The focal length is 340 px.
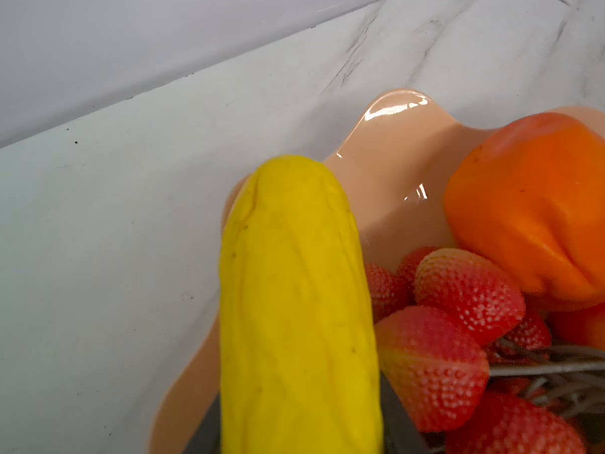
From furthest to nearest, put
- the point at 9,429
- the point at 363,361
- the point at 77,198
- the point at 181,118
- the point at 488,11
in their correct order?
the point at 488,11 → the point at 181,118 → the point at 77,198 → the point at 9,429 → the point at 363,361

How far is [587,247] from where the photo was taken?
0.390 feet

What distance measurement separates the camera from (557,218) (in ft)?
0.389

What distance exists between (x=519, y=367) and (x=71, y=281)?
0.243 metres

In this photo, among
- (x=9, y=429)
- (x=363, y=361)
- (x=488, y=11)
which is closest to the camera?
(x=363, y=361)

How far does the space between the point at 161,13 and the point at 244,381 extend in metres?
0.302

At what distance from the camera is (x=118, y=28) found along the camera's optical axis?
0.268 meters

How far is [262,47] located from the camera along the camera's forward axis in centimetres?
29.7

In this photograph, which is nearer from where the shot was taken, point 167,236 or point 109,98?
point 167,236

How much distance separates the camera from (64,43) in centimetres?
26.0

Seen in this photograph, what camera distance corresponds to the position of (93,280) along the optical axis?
21.9cm

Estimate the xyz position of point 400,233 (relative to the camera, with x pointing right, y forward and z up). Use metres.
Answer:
(0.056, 0.193, -0.003)

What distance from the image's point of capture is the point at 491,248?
0.136 m

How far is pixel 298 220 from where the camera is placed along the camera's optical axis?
0.082 meters

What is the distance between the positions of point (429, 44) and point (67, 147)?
311 millimetres

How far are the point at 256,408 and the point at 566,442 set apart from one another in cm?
9.5

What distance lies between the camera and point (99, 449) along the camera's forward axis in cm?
18.2

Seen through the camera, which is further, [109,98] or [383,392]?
[109,98]

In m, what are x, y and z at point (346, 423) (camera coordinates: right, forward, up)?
(0.008, 0.063, -0.033)

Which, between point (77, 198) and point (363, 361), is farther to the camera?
point (77, 198)

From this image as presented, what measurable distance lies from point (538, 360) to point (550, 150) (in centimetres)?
6.9

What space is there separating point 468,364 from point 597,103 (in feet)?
0.841

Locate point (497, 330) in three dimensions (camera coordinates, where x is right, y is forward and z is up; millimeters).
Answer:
(70, 123, -34)
